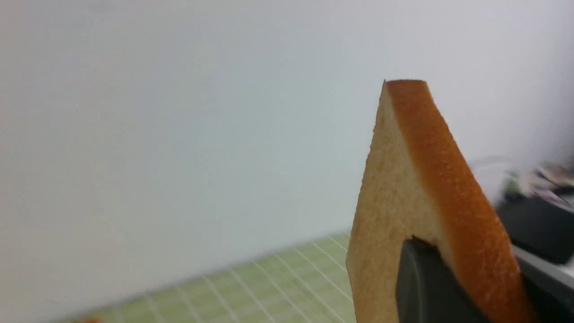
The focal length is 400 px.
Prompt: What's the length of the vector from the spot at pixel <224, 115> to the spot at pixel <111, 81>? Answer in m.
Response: 0.166 meters

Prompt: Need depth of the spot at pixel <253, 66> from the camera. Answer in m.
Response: 0.588 meters

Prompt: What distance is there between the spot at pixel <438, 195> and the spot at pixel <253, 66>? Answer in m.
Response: 0.510 meters

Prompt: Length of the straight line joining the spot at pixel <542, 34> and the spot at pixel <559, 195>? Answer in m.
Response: 0.660 meters

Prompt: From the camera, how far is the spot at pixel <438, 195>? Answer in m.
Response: 0.111 meters

